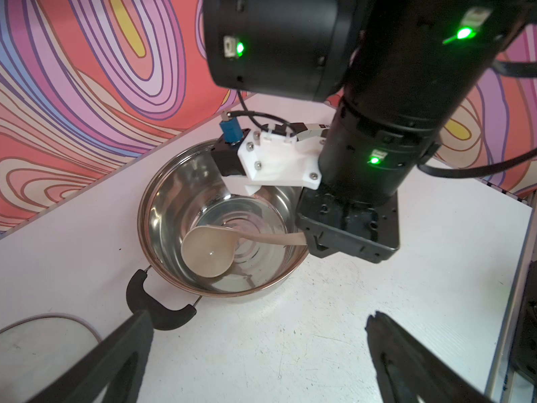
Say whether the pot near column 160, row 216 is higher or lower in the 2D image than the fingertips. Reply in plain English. The pot near column 160, row 216 is higher in the 2D image.
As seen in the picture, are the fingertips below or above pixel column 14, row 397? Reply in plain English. In the picture, the fingertips are above pixel column 14, row 397.
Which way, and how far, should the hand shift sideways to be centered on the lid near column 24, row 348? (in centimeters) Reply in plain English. 33.7 centimetres left to line up with the lid near column 24, row 348.
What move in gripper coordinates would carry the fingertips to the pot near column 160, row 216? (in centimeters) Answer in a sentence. The gripper should go 15.5 centimetres left, 9.3 centimetres down and 23.7 centimetres forward.
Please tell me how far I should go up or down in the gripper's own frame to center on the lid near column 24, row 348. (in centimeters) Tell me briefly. 23.7 centimetres down.
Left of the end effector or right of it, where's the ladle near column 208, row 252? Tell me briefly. My answer: left.
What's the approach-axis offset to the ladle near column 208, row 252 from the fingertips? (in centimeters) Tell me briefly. 21.0 centimetres.
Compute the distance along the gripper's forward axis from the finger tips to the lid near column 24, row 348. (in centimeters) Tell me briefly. It's 13.4 centimetres.
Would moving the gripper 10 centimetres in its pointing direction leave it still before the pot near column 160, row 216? Yes
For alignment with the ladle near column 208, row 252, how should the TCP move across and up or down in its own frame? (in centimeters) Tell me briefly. You'd move 8.0 centimetres left and 13.8 centimetres down.
